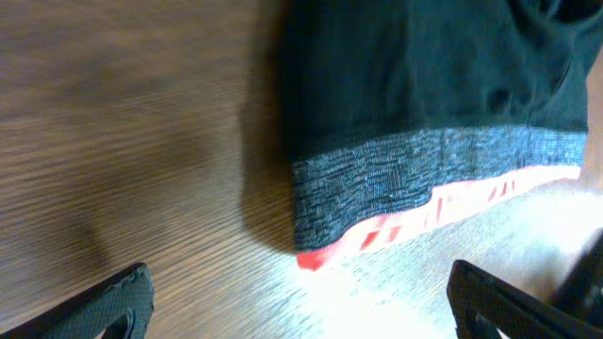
| the dark fabric at column 402, row 67 offset from fingertips along pointing direction | 85 mm. |
| TCP correction for the dark fabric at column 402, row 67 | 49 mm right and 52 mm up. |
